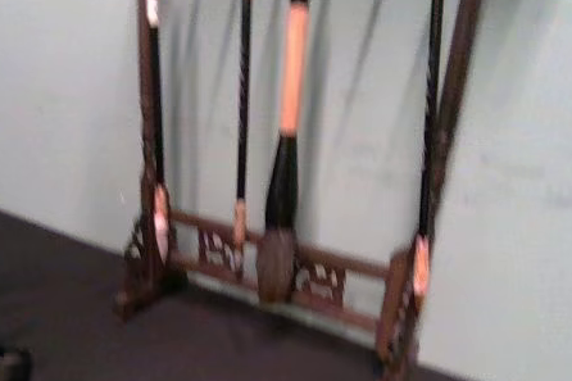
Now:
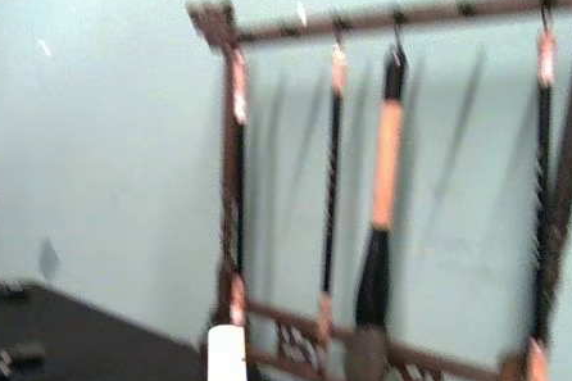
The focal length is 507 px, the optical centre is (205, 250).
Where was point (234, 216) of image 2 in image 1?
[152, 124]
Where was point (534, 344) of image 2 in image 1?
[419, 241]
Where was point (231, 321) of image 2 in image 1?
[154, 229]
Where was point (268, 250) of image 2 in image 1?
[192, 159]
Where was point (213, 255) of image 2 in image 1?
[138, 166]
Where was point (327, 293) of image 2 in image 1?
[242, 199]
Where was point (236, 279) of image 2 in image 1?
[158, 188]
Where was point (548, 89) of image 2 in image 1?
out of view
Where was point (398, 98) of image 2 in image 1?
out of view
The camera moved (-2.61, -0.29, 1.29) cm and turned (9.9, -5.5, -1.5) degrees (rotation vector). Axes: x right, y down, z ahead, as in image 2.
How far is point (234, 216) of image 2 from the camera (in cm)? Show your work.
In image 1: (152, 124)
Lens distortion: small
Without the rotation = (152, 124) rotated by (-9.9, 5.5, 1.5) degrees = (204, 214)
Parallax in x = 204 - 234 = -30 px
Pixels from centre = 204 - 205 = -1 px
Depth = (focal length · move right - pixels from centre · move ahead) / parallax = (507 · (-2.61) - (-1) · 1.29) / (-30) = (-1323.27 - (-1.29)) / (-30) = -1321.98 / (-30) = 44.1 cm
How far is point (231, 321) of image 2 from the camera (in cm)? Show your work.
In image 1: (154, 229)
Lens distortion: small
Without the rotation = (154, 229) rotated by (-9.9, 5.5, 1.5) degrees = (202, 316)
Parallax in x = 202 - 231 = -29 px
Pixels from centre = 202 - 205 = -3 px
Depth = (focal length · move right - pixels from centre · move ahead) / parallax = (507 · (-2.61) - (-3) · 1.29) / (-29) = (-1323.27 - (-3.87)) / (-29) = -1319.4 / (-29) = 45.5 cm
